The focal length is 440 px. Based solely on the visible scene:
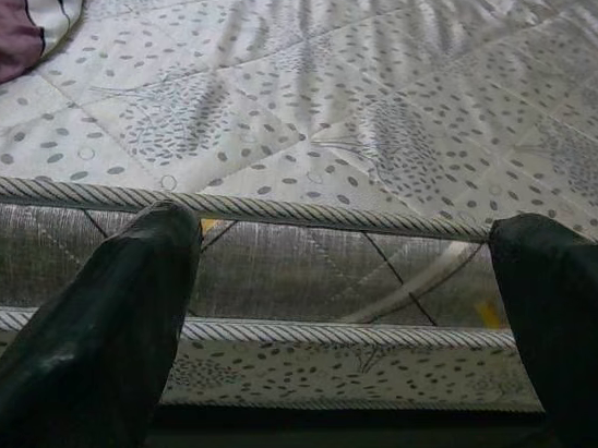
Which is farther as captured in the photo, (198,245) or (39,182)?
(39,182)

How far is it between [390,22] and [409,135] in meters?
0.191

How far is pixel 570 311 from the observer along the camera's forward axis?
7.0 cm

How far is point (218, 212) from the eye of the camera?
0.783ft

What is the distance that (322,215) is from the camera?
247 millimetres

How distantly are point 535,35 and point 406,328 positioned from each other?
0.419m

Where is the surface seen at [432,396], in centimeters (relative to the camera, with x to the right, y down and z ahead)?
(11.0, 14.2, 36.8)

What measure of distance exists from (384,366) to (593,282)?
0.261 m

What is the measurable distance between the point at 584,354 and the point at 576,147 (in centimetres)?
34.7

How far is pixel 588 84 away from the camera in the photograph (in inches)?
17.31

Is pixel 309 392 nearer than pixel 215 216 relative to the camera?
No

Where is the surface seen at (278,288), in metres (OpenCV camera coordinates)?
(-0.011, 0.036, 0.253)

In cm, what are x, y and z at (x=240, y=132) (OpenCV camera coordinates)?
(-3.7, -5.9, 28.3)

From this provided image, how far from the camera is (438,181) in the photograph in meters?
0.289

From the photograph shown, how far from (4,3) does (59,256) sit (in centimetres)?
17.9

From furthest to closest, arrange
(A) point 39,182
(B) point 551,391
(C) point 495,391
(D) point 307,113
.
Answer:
(C) point 495,391
(D) point 307,113
(A) point 39,182
(B) point 551,391

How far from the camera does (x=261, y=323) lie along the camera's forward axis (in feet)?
0.868

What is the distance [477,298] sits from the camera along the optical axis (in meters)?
0.271

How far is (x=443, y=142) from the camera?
320mm

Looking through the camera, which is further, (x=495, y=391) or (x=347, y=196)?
(x=495, y=391)

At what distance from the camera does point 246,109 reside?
11.89 inches

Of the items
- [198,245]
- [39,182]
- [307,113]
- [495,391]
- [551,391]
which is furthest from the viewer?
[495,391]

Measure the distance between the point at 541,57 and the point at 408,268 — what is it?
1.159 feet
